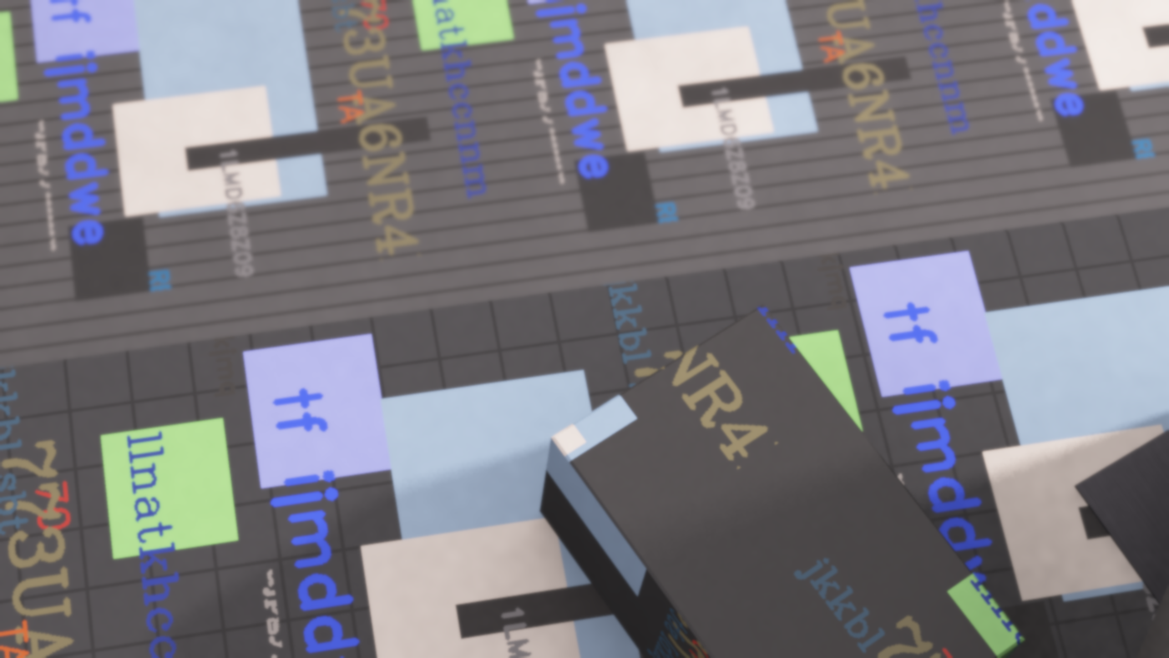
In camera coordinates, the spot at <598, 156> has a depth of 1.5 m.
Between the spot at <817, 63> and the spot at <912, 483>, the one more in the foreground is the spot at <912, 483>.
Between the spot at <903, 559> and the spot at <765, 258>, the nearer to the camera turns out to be the spot at <903, 559>.
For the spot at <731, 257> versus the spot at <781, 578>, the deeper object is the spot at <731, 257>.
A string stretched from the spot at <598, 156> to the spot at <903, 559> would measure 0.9 m.
